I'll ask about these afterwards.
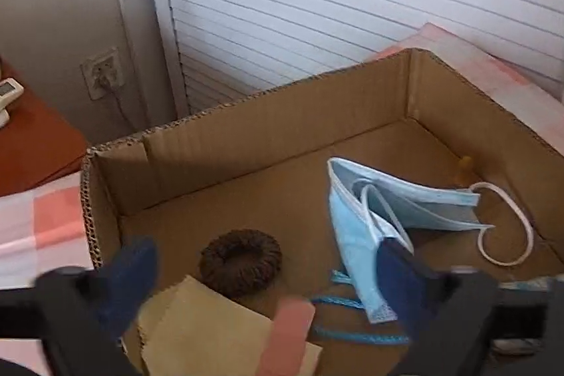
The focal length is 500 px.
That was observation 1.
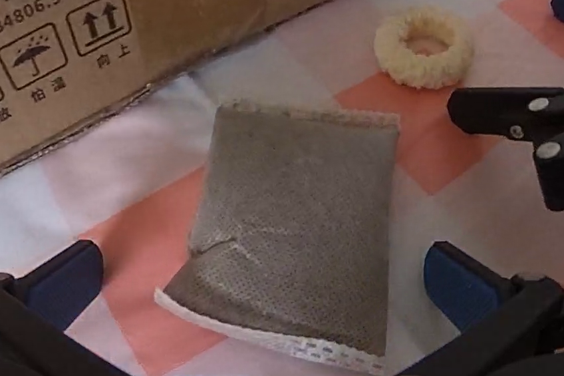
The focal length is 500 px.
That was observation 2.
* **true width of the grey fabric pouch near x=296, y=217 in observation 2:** 2.3in.
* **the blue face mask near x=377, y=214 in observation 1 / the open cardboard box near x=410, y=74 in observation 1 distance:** 5.6in.
